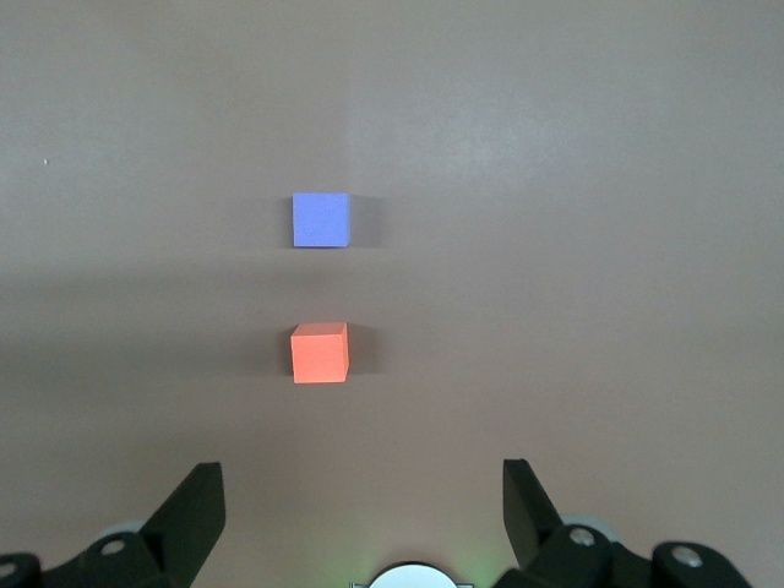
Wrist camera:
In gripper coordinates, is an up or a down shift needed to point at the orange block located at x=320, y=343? down
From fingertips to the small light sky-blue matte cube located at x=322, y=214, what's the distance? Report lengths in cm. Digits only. 40
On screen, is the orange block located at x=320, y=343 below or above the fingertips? above
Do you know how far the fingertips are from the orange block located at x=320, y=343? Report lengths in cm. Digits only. 41
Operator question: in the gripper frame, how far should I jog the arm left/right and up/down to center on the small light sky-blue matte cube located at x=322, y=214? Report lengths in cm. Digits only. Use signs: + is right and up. -7, 11
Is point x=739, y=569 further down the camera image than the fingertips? yes
